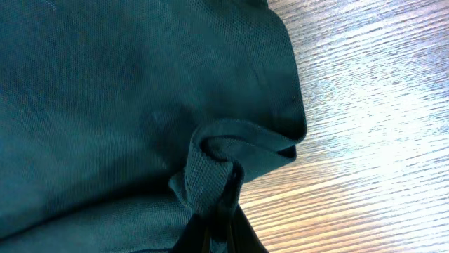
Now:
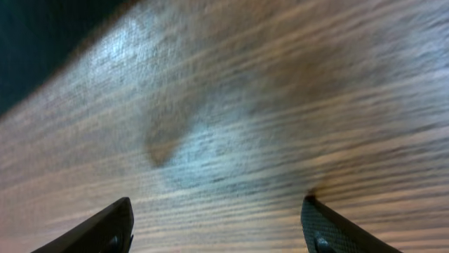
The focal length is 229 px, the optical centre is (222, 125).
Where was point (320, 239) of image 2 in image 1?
on the gripper
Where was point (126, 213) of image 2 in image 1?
on the gripper
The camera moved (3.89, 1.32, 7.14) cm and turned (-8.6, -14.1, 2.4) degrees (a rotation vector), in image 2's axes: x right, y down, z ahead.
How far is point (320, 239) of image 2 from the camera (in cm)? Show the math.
Match in image 1: it moves with the camera, so can't triangulate
Depth: about 8.0 cm
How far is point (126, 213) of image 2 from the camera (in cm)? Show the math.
Match in image 1: it moves with the camera, so can't triangulate
Depth: about 8.8 cm
